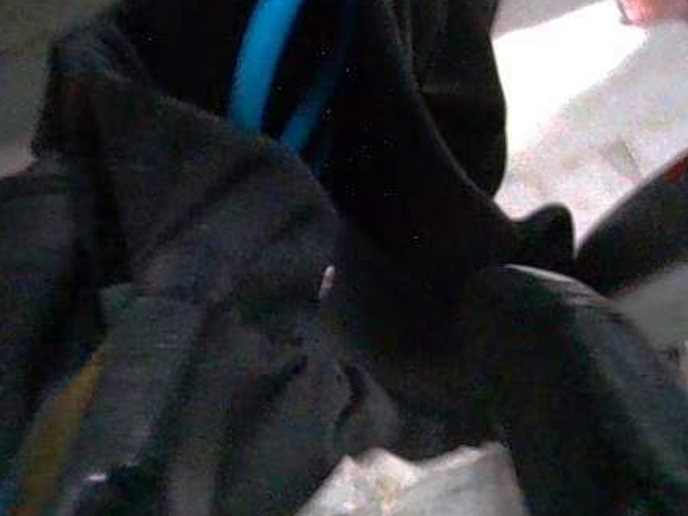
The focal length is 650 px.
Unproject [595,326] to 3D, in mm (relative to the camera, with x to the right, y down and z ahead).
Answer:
(29, 8, 75)

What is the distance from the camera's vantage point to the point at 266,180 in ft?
0.419

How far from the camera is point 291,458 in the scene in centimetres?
12.9

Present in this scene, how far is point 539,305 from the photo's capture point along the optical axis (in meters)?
0.082

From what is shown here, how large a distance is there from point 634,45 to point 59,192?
3.367 ft

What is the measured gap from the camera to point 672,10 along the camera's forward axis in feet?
3.206

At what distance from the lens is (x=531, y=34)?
100.2 cm

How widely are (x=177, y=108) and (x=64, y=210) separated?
33mm

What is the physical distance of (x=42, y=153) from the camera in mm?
140

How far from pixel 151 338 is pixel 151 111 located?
0.070 metres

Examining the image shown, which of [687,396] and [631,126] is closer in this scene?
[687,396]

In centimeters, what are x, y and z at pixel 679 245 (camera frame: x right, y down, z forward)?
(16.1, -0.6, 31.3)

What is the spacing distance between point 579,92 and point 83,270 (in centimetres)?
94.9

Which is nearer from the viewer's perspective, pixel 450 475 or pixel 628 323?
pixel 628 323

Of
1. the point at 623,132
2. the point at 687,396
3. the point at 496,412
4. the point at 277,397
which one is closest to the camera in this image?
the point at 687,396

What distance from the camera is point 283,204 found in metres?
0.130

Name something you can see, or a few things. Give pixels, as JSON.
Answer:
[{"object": "blue hanger", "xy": [277, 8]}]

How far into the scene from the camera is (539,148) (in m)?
0.921
